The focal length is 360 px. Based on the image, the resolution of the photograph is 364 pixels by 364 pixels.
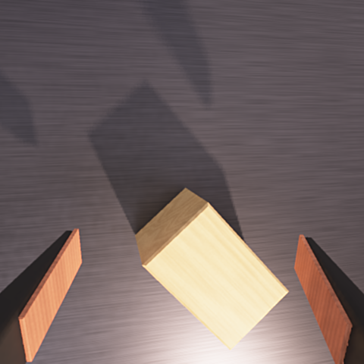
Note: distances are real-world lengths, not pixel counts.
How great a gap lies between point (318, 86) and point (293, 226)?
71mm

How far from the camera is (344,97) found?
0.588 feet

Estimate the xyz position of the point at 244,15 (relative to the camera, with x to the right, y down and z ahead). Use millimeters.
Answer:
(29, -76, 165)

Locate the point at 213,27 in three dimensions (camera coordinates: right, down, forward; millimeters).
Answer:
(14, -69, 164)

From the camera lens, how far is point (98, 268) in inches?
6.54

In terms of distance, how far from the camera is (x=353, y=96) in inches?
7.10

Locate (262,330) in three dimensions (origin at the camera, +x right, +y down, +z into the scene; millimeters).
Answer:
(41, 76, 185)

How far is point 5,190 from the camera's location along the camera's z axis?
0.510ft

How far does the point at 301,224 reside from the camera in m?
0.183

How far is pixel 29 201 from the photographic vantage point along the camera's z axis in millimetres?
158

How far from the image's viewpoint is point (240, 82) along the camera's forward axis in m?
0.169

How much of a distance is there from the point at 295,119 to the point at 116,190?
9.2 cm

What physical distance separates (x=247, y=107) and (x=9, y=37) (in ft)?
0.343

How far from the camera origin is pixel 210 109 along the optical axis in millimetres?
167

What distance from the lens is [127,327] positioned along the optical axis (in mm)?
172
